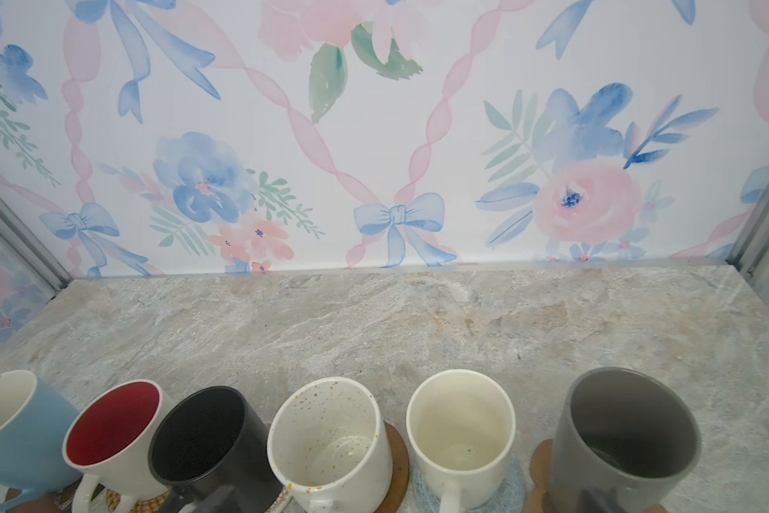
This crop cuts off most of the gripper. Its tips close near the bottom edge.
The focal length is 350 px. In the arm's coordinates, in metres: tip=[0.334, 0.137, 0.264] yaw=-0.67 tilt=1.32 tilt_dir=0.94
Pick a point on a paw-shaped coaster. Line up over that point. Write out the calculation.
Paw-shaped coaster: at (547, 503)
Where the gripper would land: below the image
Gap right in the image ≈ 0.099 m
Gap up in the image ≈ 0.089 m
Image right, in the arm's axes = (cos(yaw), sin(yaw)) = (cos(-0.67), sin(-0.67)) = (0.784, -0.621)
Image up, in the arm's axes = (-sin(yaw), cos(yaw)) = (0.621, 0.784)
Move = gap right × image right + gap up × image up = 0.099 × (0.784, -0.621) + 0.089 × (0.621, 0.784) = (0.133, 0.008) m
Goal = tip + move = (0.334, 0.137) + (0.133, 0.008) = (0.467, 0.145) m
Distance to move = √(0.133² + 0.008²) = 0.133 m
Already lined up (within 0.02 m)? 0.133 ≥ 0.02, so no
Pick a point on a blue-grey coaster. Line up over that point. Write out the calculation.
Blue-grey coaster: at (504, 503)
Where the gripper would land: below the image
Gap right in the image ≈ 0.062 m
Gap up in the image ≈ 0.091 m
Image right, in the arm's axes = (cos(yaw), sin(yaw)) = (cos(-0.67), sin(-0.67)) = (0.784, -0.621)
Image up, in the arm's axes = (-sin(yaw), cos(yaw)) = (0.621, 0.784)
Move = gap right × image right + gap up × image up = 0.062 × (0.784, -0.621) + 0.091 × (0.621, 0.784) = (0.105, 0.033) m
Goal = tip + move = (0.334, 0.137) + (0.105, 0.033) = (0.439, 0.170) m
Distance to move = √(0.105² + 0.033²) = 0.110 m
Already lined up (within 0.02 m)? 0.110 ≥ 0.02, so no
